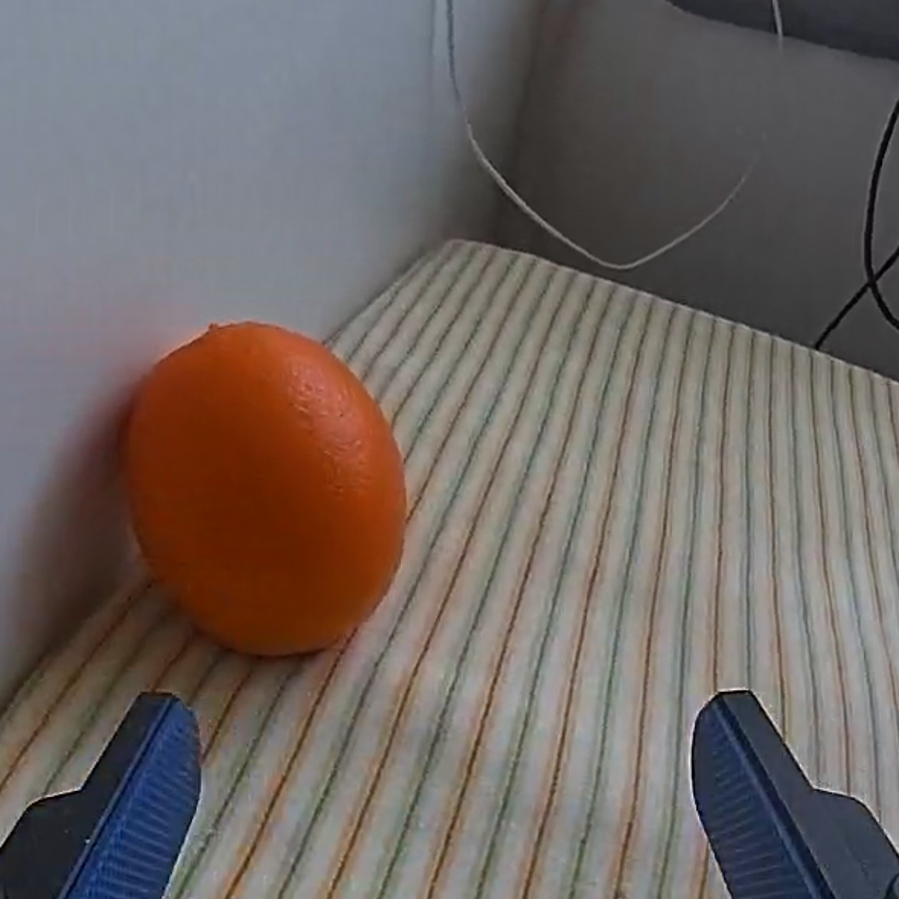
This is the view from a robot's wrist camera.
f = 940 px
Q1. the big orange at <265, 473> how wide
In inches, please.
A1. 2.4 inches

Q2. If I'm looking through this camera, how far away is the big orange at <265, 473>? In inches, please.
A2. 7.4 inches

